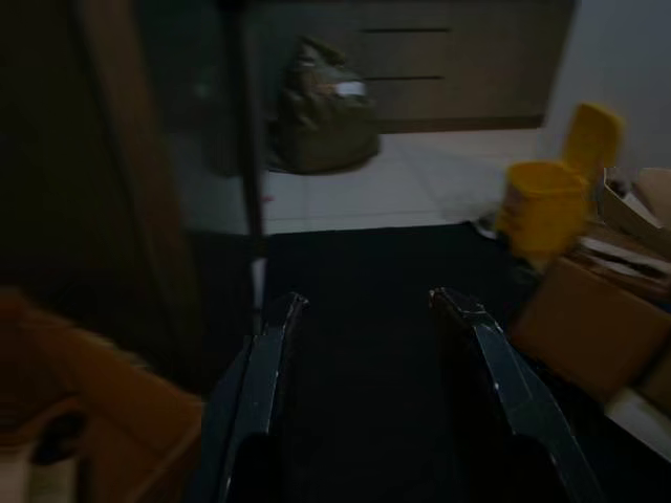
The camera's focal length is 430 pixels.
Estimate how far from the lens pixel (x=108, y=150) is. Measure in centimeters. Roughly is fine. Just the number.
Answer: 50
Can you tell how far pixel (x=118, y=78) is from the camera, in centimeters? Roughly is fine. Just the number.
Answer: 46
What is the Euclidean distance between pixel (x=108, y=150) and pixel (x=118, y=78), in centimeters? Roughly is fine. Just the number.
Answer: 9
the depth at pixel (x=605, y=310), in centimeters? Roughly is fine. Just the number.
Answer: 91
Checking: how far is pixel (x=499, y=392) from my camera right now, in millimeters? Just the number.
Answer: 71
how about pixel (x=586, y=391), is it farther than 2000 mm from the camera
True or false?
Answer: false
